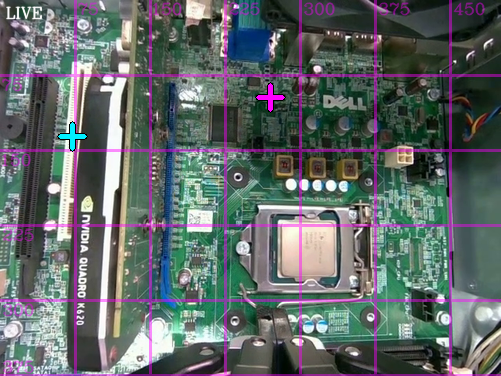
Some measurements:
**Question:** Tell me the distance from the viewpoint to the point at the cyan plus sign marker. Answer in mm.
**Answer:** about 144mm

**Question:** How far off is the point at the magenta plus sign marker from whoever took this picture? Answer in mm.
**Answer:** about 176mm

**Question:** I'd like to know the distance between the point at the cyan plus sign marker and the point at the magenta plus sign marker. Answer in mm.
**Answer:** about 104mm

